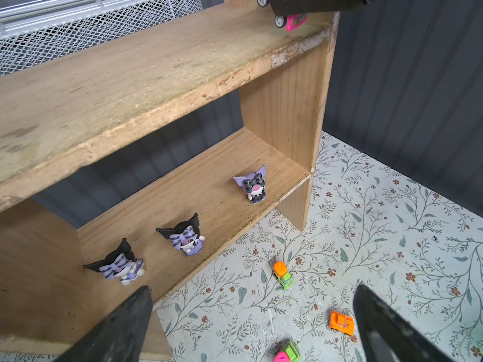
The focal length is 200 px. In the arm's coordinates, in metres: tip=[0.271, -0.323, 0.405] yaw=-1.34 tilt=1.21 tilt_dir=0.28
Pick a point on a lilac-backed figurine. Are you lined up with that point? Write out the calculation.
Lilac-backed figurine: pixel (252, 182)
Going straight down, the gripper lands at: (276, 360)
Error right in the image ≈ -0.011 m
Error up in the image ≈ 0.177 m
Image right, in the arm's axes = (cos(yaw), sin(yaw)) = (cos(-1.34), sin(-1.34)) = (0.229, -0.973)
Image up, in the arm's axes = (-sin(yaw), cos(yaw)) = (0.973, 0.229)
Move = error right × image right + error up × image up = -0.011 × (0.229, -0.973) + 0.177 × (0.973, 0.229) = (0.170, 0.051) m
New position = tip + move = (0.271, -0.323) + (0.170, 0.051) = (0.441, -0.272) m
Distance to move = √(0.170² + 0.051²) = 0.177 m
Lined up (within 0.02 m)? 0.177 ≥ 0.02, so no
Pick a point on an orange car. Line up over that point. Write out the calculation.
Orange car: pixel (341, 322)
Going straight down, the gripper lands at: (276, 360)
Error right in the image ≈ 0.126 m
Error up in the image ≈ 0.046 m
Image right, in the arm's axes = (cos(yaw), sin(yaw)) = (cos(-1.34), sin(-1.34)) = (0.229, -0.973)
Image up, in the arm's axes = (-sin(yaw), cos(yaw)) = (0.973, 0.229)
Move = error right × image right + error up × image up = 0.126 × (0.229, -0.973) + 0.046 × (0.973, 0.229) = (0.074, -0.112) m
New position = tip + move = (0.271, -0.323) + (0.074, -0.112) = (0.345, -0.435) m
Distance to move = √(0.074² + (-0.112)²) = 0.134 m
Lined up already (within 0.02 m)? 0.134 ≥ 0.02, so no
